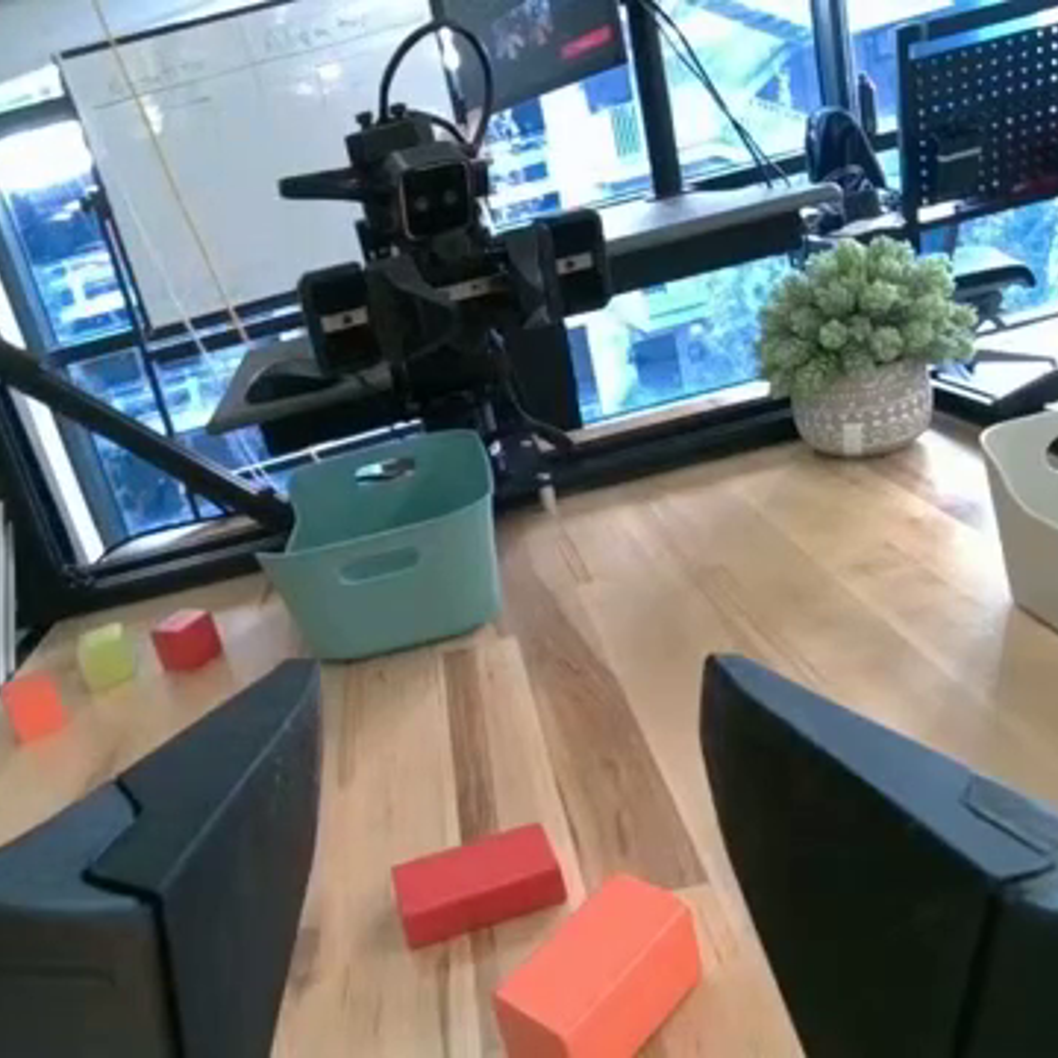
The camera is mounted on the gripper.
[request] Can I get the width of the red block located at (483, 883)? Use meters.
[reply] My estimate is 0.028 m.
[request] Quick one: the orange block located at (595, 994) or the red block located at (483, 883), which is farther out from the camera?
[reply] I think the red block.
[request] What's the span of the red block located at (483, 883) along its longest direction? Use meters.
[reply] Estimated 0.058 m.
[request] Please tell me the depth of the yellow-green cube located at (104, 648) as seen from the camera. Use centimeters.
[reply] Roughly 62.7 cm from the viewpoint.
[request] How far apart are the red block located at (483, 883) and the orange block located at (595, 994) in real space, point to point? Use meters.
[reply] 0.079 m or so.
